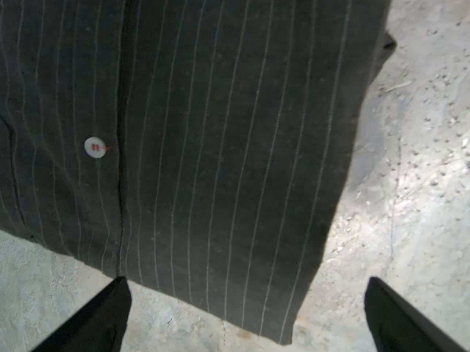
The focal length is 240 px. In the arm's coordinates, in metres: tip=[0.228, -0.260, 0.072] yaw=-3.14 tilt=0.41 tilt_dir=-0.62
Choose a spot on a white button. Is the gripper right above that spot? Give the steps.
White button: pixel (94, 145)
Where the gripper would land: (264, 243)
Offset right in the picture ≈ -0.093 m
Offset up in the picture ≈ 0.042 m
Picture right, in the arm's axes = (cos(yaw), sin(yaw)) = (cos(-3.14), sin(-3.14)) = (-1.000, -0.002)
Picture up, in the arm's axes = (-sin(yaw), cos(yaw)) = (0.002, -1.000)
Move = offset right * picture right + offset up * picture up = -0.093 * (-1.000, -0.002) + 0.042 * (0.002, -1.000) = (0.093, -0.042) m
New position = tip + move = (0.228, -0.260) + (0.093, -0.042) = (0.321, -0.302) m
Distance to move = sqrt(0.093^2 + (-0.042)^2) = 0.102 m
Lined up (within 0.02 m)? 0.102 >= 0.02, so no
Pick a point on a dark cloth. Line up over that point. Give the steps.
Dark cloth: pixel (199, 44)
Where the gripper would land: (264, 243)
Offset right in the picture ≈ -0.033 m
Offset up in the picture ≈ 0.089 m
Picture right, in the arm's axes = (cos(yaw), sin(yaw)) = (cos(-3.14), sin(-3.14)) = (-1.000, -0.002)
Picture up, in the arm's axes = (-sin(yaw), cos(yaw)) = (0.002, -1.000)
Move = offset right * picture right + offset up * picture up = -0.033 * (-1.000, -0.002) + 0.089 * (0.002, -1.000) = (0.033, -0.089) m
New position = tip + move = (0.228, -0.260) + (0.033, -0.089) = (0.261, -0.349) m
Distance to move = sqrt(0.033^2 + (-0.089)^2) = 0.095 m
Lined up before the move (within 0.02 m)? 0.095 >= 0.02, so no
